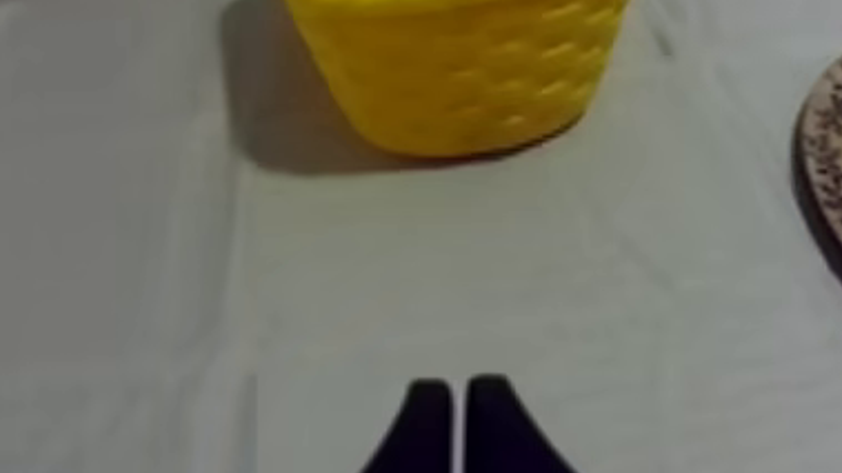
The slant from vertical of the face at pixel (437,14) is 7°.
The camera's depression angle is 45°.
